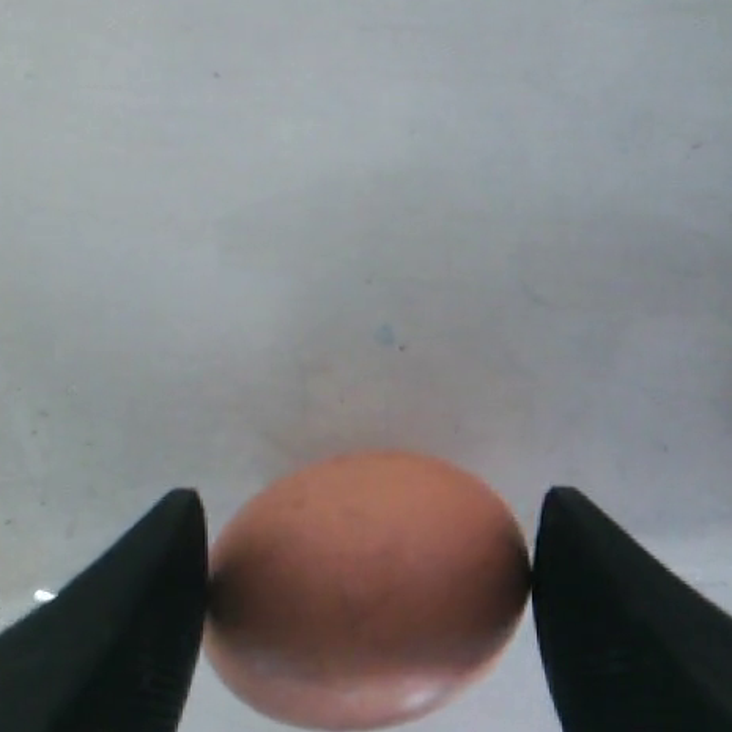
Q1. Tell me how far the end effector's fingertips are from the brown egg located at <370, 581>. I need it in cm.
A1. 1.1 centimeters

